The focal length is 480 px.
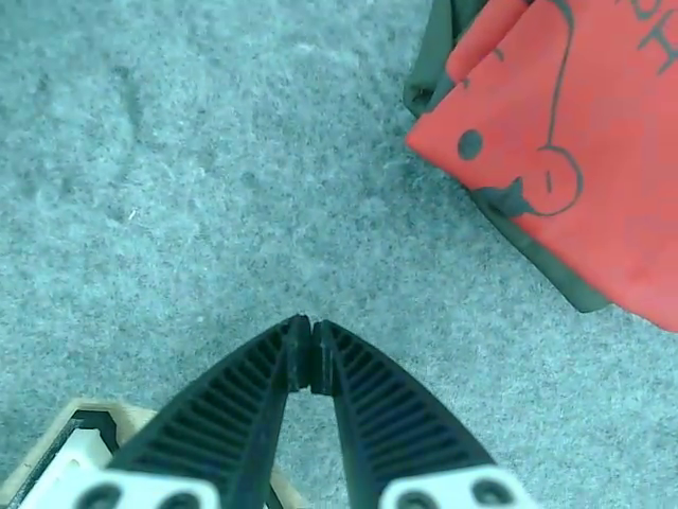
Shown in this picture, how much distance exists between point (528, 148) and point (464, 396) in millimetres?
123

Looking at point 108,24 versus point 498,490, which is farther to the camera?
point 108,24

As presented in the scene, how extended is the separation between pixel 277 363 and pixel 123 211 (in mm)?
113

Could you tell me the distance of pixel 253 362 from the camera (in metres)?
0.116

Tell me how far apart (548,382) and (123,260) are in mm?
206

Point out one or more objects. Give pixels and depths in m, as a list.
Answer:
- folded red shirt (572, 138): 0.175 m

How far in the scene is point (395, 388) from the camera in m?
0.104

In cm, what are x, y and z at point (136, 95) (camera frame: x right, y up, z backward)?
(-8.1, 6.1, -18.3)

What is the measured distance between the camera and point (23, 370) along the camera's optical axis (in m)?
0.199

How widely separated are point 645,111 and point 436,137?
83 millimetres

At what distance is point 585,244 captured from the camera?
0.185m

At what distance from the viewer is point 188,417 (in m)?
0.093

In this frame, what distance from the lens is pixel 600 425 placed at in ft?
0.824

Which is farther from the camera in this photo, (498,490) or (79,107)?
(79,107)

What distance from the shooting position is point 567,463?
0.253 m

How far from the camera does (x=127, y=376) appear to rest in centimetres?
20.5

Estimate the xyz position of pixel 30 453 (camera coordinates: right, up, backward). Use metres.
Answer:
(-0.140, -0.087, -0.209)
